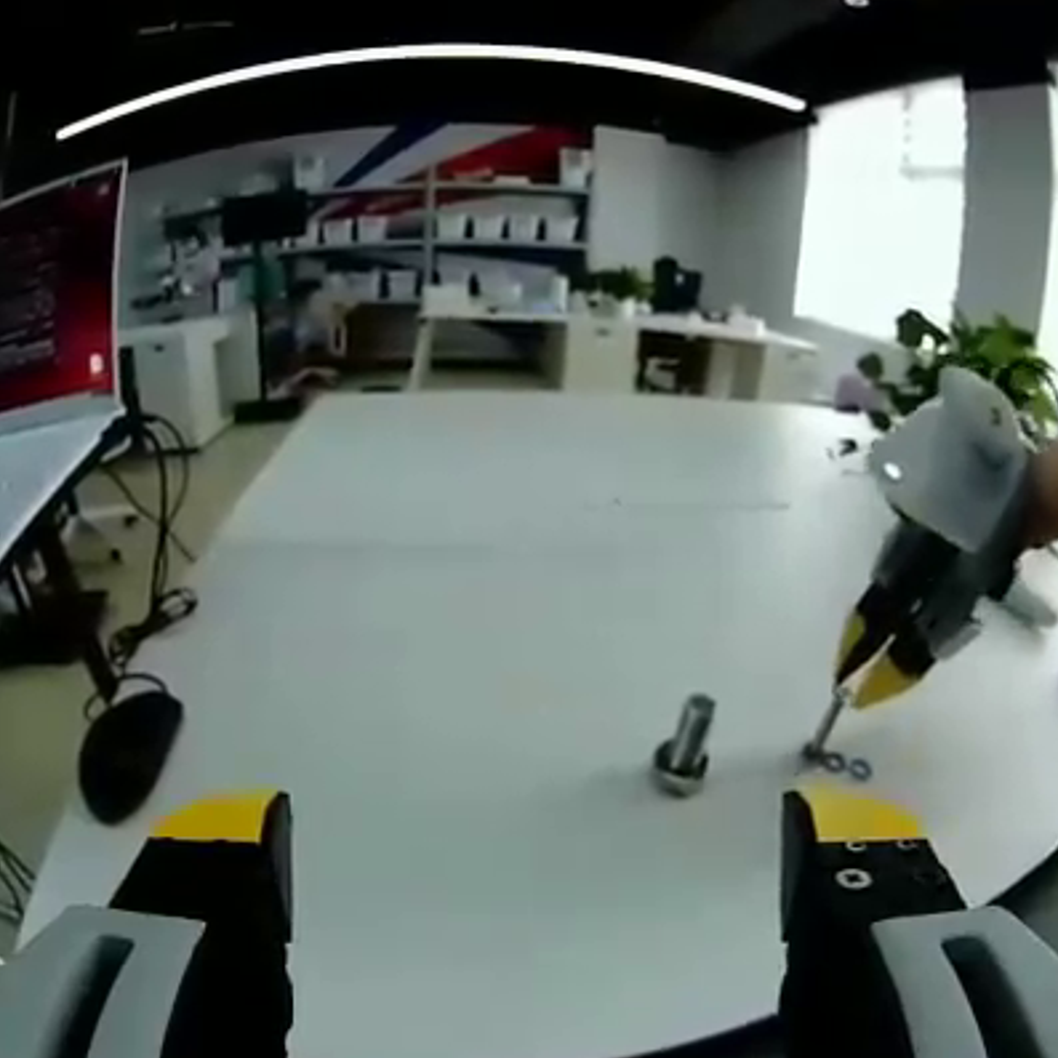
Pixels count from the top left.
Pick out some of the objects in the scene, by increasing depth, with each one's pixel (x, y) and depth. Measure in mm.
1. black computer mouse: [126, 750], 294 mm
2. metal bolt: [680, 763], 320 mm
3. white desk: [193, 374], 2845 mm
4. white desk: [584, 353], 3045 mm
5. green potted plant: [624, 286], 3249 mm

